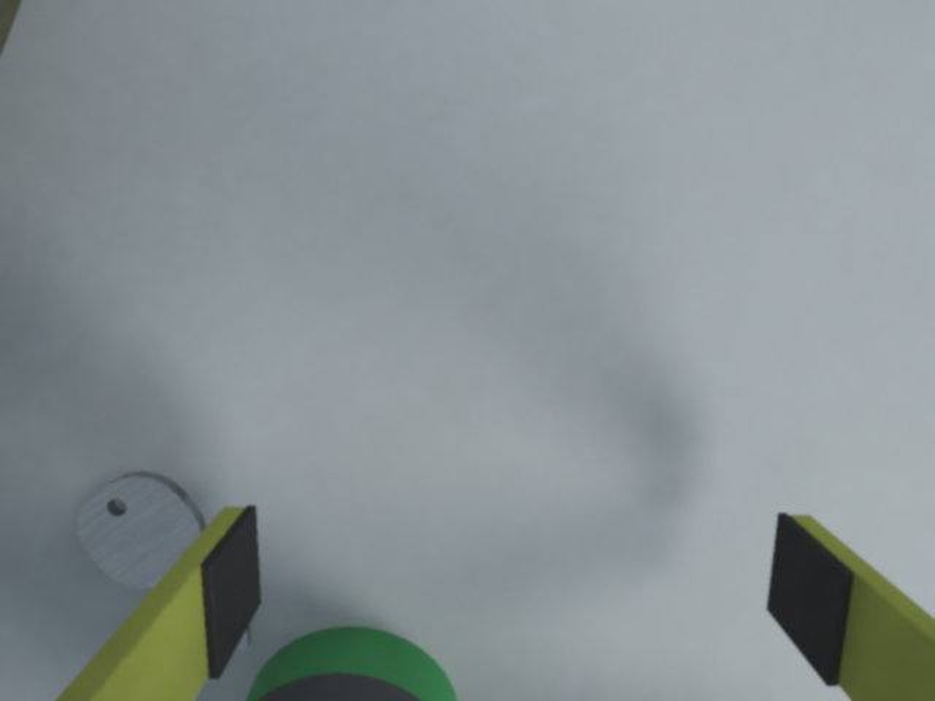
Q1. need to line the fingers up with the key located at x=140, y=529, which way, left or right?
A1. Hmm, left.

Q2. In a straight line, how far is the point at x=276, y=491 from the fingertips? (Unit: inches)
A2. The point at x=276, y=491 is 2.1 in away.

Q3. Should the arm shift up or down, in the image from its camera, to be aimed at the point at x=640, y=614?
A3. Needs to go down.

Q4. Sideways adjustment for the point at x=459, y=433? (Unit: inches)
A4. I'd say 0.4 in left.

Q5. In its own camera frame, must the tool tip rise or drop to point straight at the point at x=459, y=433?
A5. Up.

